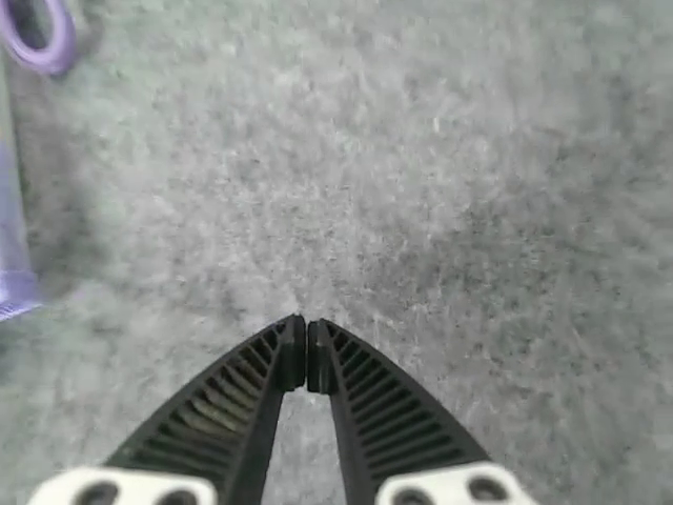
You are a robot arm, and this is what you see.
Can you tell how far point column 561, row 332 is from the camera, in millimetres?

166 millimetres

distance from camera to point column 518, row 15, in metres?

0.186 metres

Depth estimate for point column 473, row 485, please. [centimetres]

7.8 centimetres

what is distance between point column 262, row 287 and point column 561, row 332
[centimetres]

10.8 centimetres

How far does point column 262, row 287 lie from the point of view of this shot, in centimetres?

17.8 centimetres

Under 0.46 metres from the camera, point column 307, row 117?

Yes

